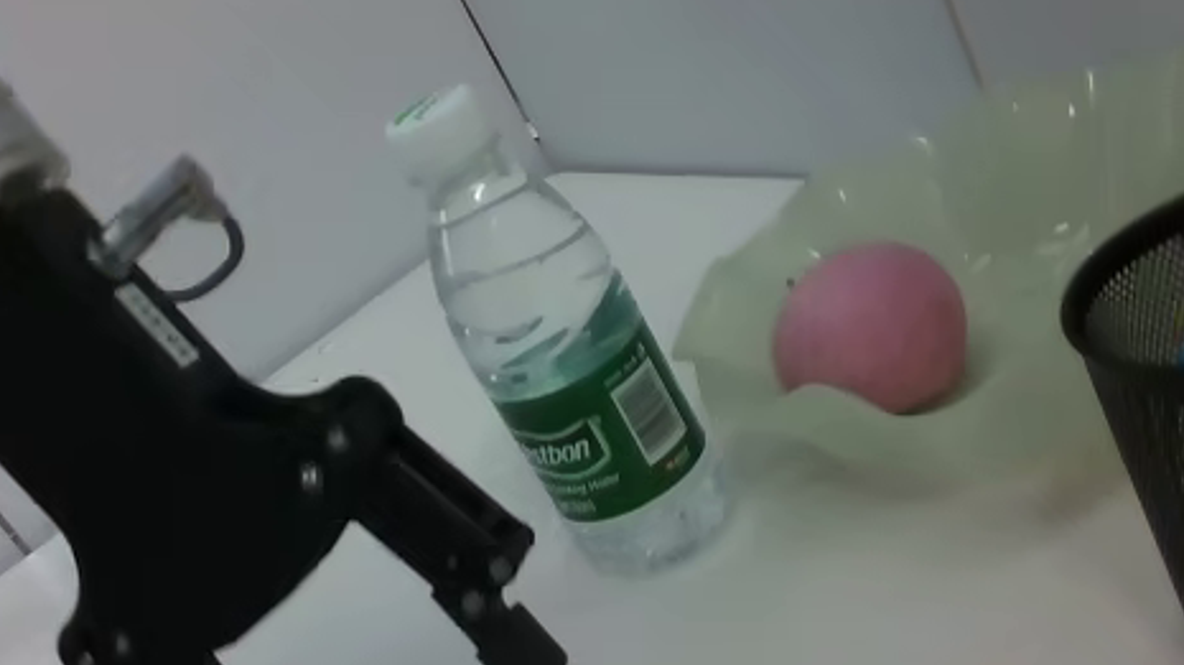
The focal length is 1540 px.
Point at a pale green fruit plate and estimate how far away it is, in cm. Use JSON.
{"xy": [1035, 171], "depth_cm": 58.2}
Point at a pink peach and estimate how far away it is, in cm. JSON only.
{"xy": [869, 322], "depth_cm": 51.4}
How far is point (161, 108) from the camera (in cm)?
87.0
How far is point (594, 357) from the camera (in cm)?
50.2
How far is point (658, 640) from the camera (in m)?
0.513
